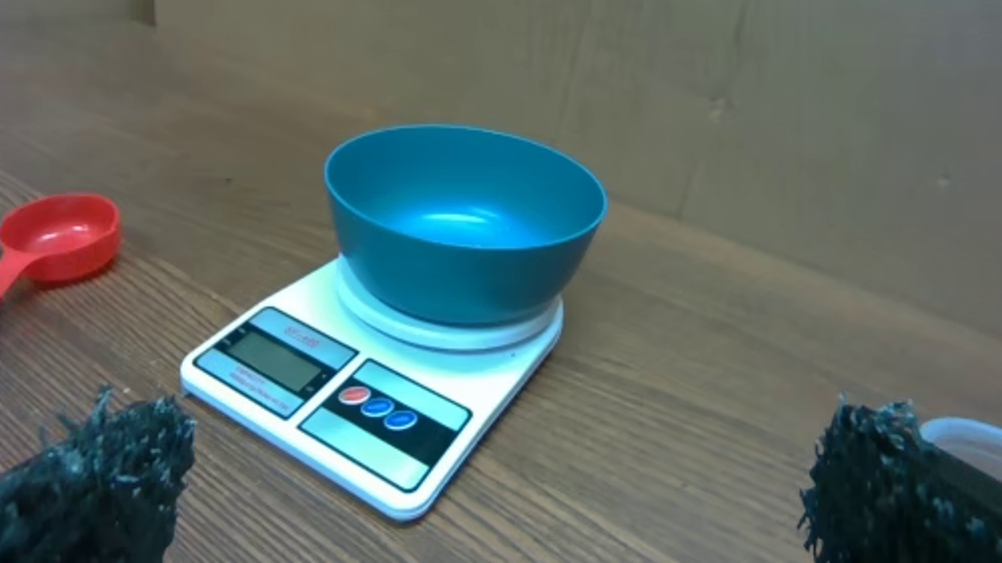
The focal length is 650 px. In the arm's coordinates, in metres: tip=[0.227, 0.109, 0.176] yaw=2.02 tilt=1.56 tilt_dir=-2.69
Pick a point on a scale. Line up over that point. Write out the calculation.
Scale: at (369, 389)
Where the gripper would land: below the image
Error right in the image ~ -0.046 m
Error up in the image ~ 0.189 m
Image right, in the arm's axes = (cos(yaw), sin(yaw)) = (cos(2.02), sin(2.02)) = (-0.434, 0.901)
Image up, in the arm's axes = (-sin(yaw), cos(yaw)) = (-0.901, -0.434)
Move = error right * image right + error up * image up = -0.046 * (-0.434, 0.901) + 0.189 * (-0.901, -0.434) = (-0.150, -0.123) m
Goal = tip + move = (0.227, 0.109) + (-0.150, -0.123) = (0.077, -0.014) m
Distance to move = sqrt((-0.150)**2 + (-0.123)**2) = 0.194 m
Lined up before the move (within 0.02 m)? 0.194 >= 0.02, so no
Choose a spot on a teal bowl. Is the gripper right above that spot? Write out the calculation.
Teal bowl: at (467, 205)
Where the gripper would land: below the image
Error right in the image ~ -0.010 m
Error up in the image ~ 0.351 m
Image right, in the arm's axes = (cos(yaw), sin(yaw)) = (cos(2.02), sin(2.02)) = (-0.434, 0.901)
Image up, in the arm's axes = (-sin(yaw), cos(yaw)) = (-0.901, -0.434)
Move = error right * image right + error up * image up = -0.010 * (-0.434, 0.901) + 0.351 * (-0.901, -0.434) = (-0.312, -0.161) m
Goal = tip + move = (0.227, 0.109) + (-0.312, -0.161) = (-0.085, -0.052) m
Distance to move = sqrt((-0.312)**2 + (-0.161)**2) = 0.351 m
Lined up (within 0.02 m)? 0.351 >= 0.02, so no
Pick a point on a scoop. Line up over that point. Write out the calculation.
Scoop: at (59, 233)
Where the gripper would land: below the image
Error right in the image ~ -0.268 m
Error up in the image ~ 0.294 m
Image right, in the arm's axes = (cos(yaw), sin(yaw)) = (cos(2.02), sin(2.02)) = (-0.434, 0.901)
Image up, in the arm's axes = (-sin(yaw), cos(yaw)) = (-0.901, -0.434)
Move = error right * image right + error up * image up = -0.268 * (-0.434, 0.901) + 0.294 * (-0.901, -0.434) = (-0.149, -0.369) m
Goal = tip + move = (0.227, 0.109) + (-0.149, -0.369) = (0.078, -0.260) m
Distance to move = sqrt((-0.149)**2 + (-0.369)**2) = 0.398 m
Lined up before the move (within 0.02 m)? 0.398 >= 0.02, so no
